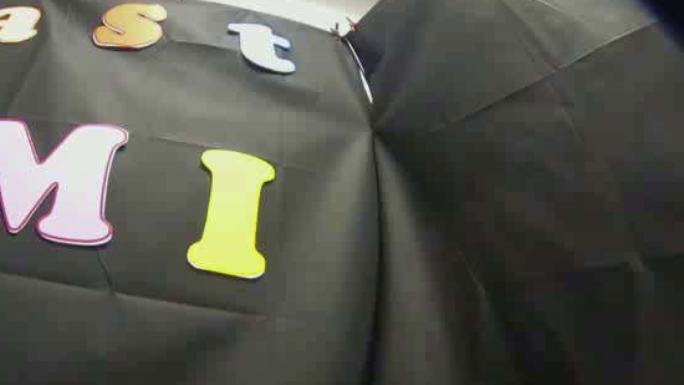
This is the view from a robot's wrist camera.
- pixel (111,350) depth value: 55.6 centimetres
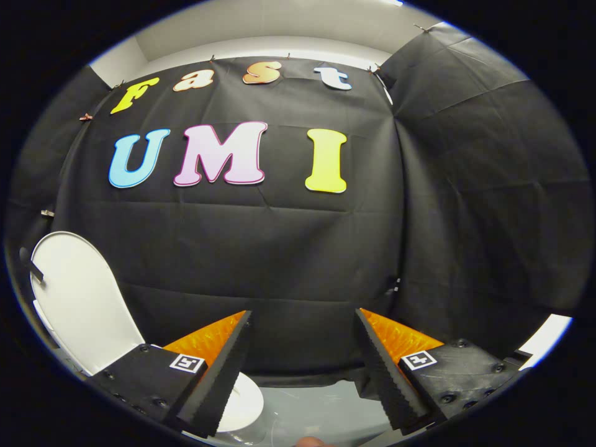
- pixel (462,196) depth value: 53.2 centimetres
